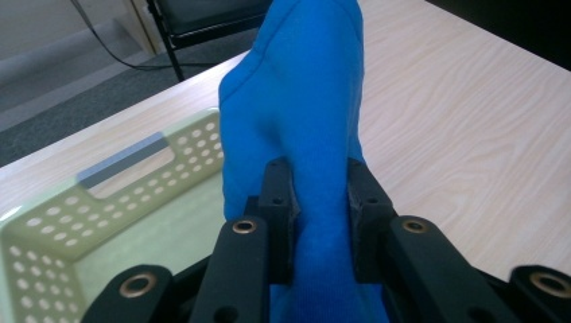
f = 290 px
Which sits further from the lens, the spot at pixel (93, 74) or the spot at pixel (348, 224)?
The spot at pixel (93, 74).

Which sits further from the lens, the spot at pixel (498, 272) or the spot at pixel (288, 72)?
The spot at pixel (498, 272).

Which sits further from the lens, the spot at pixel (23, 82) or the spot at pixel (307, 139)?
The spot at pixel (23, 82).

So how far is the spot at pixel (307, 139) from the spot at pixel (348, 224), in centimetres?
Around 2.9 cm.

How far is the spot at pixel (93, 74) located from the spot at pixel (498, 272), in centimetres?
Around 170.9 cm.

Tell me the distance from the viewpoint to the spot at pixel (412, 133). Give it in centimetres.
Around 36.8 cm.

